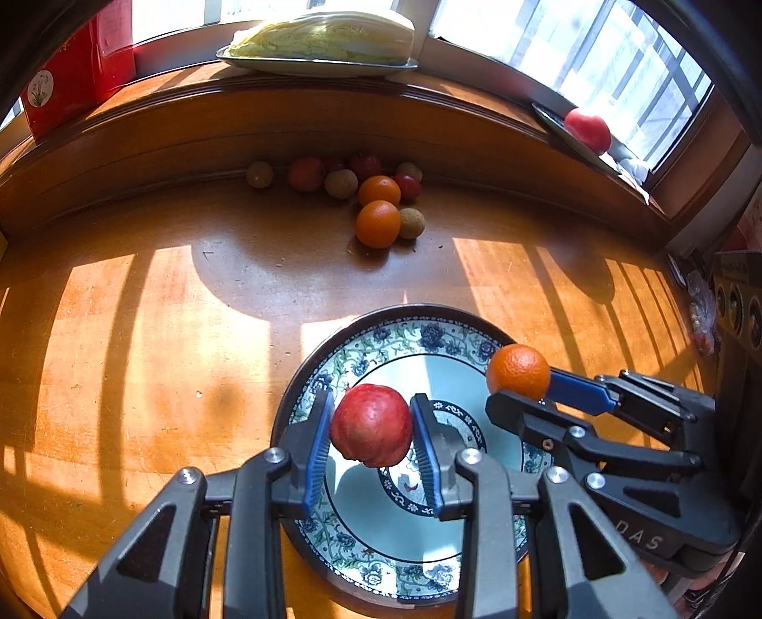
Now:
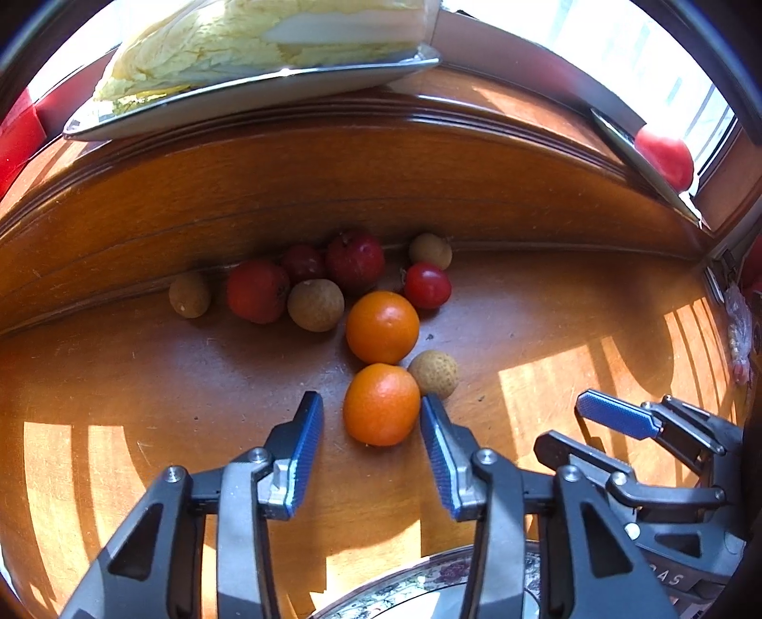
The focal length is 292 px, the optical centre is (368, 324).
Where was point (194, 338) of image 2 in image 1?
[258, 199]
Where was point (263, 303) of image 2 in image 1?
[313, 175]
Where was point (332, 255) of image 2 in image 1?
[352, 161]
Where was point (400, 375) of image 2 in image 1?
[390, 205]
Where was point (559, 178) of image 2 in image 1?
[492, 135]
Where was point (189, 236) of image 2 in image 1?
[268, 141]
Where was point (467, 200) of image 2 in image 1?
[432, 144]
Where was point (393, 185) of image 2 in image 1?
[389, 129]
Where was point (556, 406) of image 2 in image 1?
[496, 267]
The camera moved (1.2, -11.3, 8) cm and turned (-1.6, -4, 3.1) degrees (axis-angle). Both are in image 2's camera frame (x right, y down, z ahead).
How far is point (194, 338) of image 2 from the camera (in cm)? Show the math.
In image 1: (258, 199)
Lens distortion: too large to triangulate
Depth by eye ~ 13.8 cm
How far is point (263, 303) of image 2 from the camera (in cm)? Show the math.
In image 1: (313, 175)
Lens distortion: too large to triangulate
Depth by eye ~ 12.9 cm
